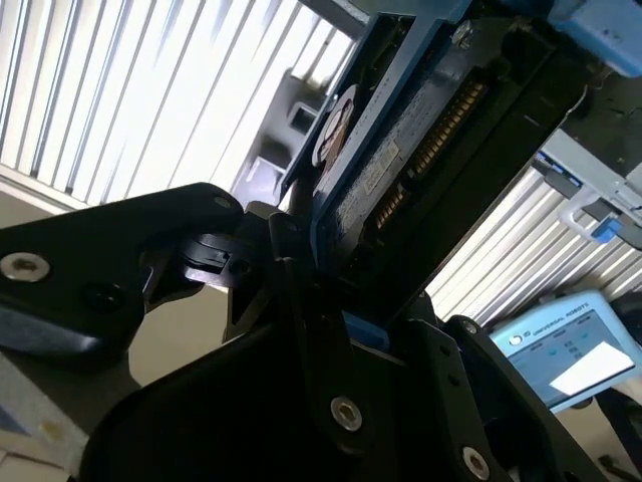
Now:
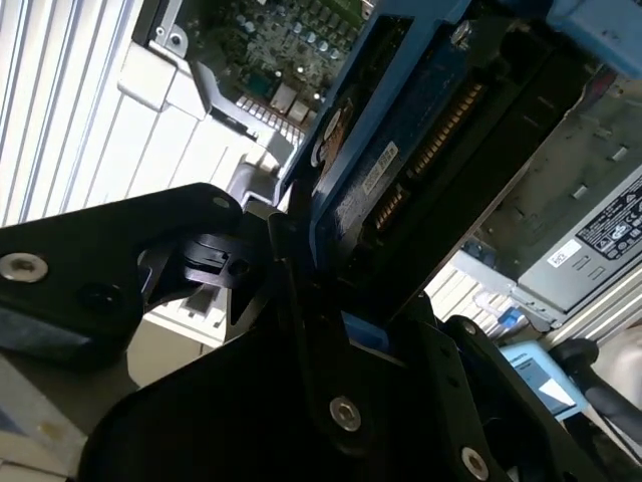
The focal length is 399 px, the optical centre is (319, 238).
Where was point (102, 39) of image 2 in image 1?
out of view
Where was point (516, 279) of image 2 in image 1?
[623, 177]
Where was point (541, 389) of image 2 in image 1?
[597, 348]
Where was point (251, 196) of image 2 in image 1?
[299, 110]
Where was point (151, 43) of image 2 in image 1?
out of view
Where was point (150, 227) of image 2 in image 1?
on the gripper
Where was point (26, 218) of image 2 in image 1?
[42, 148]
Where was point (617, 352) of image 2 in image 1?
out of view
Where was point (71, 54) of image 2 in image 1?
out of view
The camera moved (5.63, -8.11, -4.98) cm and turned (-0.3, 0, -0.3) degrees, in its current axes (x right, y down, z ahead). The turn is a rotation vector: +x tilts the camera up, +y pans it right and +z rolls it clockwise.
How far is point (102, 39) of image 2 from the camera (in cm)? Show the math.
Match in image 1: out of view, so can't triangulate
Estimated depth ≈ 39.2 cm
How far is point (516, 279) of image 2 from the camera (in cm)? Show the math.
Match in image 1: (623, 177)
Lens distortion: small
Corrected for the turn = (623, 177) rotated by (0.3, 0, 0.3) degrees = (624, 176)
Shift in x = 624 − 516 = 108 px
Pixels from centre = 624 − 319 = 305 px
Depth = (focal length × move right − pixels from centre × move ahead) / shift = (399 × 5.63 − 305 × (-4.98)) / 108 = (2246.37 − (-1518.9)) / 108 = 3765.27 / 108 = 34.9 cm
